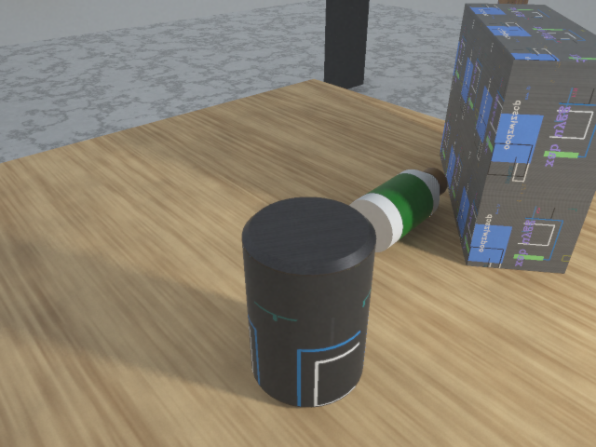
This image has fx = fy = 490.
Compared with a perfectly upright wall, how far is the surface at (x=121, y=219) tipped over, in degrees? 90 deg
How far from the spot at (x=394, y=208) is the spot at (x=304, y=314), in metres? 0.186 m
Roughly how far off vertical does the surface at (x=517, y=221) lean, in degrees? 0 deg
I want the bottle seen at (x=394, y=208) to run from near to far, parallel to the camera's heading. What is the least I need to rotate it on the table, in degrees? 43 deg
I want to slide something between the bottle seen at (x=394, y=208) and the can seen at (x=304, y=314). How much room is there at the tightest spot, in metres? 0.097 m
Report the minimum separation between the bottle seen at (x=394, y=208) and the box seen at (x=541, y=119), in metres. 0.009 m
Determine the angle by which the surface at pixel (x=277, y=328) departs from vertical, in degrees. 0 deg
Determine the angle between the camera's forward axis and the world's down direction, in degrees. 57 deg
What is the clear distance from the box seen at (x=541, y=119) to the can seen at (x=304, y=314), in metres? 0.136 m
